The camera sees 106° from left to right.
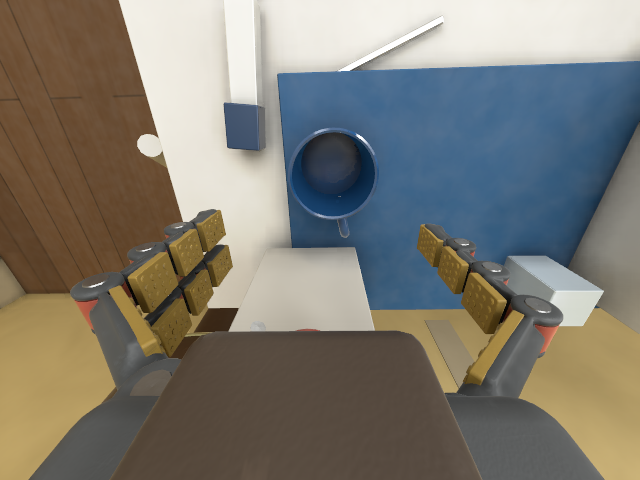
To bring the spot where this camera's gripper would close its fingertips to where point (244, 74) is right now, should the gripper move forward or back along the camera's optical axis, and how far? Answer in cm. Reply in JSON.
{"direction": "forward", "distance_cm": 10.7}

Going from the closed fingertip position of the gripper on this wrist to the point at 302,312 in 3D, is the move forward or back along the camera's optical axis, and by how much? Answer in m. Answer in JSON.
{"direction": "forward", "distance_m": 0.082}

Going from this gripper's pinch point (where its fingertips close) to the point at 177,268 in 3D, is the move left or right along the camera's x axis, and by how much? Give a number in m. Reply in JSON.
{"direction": "left", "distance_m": 0.072}

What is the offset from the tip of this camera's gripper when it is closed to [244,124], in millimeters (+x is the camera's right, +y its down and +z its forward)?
(-90, -135, 117)

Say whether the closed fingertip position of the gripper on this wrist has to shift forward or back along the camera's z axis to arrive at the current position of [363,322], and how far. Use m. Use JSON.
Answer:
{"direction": "forward", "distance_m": 0.067}

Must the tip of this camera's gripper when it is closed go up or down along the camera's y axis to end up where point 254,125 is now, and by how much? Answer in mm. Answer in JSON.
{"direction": "up", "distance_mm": 134}

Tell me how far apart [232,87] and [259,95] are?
1.23 inches

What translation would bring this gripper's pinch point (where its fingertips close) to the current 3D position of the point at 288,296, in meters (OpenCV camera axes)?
(-0.037, 0.066, 0.106)

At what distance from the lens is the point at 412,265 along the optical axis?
39.4 centimetres

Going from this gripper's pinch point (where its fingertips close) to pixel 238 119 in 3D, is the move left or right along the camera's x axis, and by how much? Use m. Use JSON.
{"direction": "left", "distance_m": 0.097}

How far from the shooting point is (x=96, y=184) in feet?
4.00

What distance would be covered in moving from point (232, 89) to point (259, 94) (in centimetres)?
3.1

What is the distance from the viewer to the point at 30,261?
142.7cm

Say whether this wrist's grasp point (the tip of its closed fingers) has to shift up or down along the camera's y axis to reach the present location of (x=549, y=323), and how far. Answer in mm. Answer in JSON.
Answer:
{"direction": "down", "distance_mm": 30}

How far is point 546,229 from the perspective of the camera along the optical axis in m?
0.36

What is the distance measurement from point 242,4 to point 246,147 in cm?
13.8

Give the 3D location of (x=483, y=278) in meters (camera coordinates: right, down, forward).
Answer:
(0.072, 0.017, 0.106)

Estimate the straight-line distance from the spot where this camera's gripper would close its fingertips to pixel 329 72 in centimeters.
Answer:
22.5

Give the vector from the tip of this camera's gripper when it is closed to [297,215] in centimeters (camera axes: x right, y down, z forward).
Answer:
(-3.5, -3.5, 19.1)

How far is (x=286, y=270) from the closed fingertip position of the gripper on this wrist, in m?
0.17
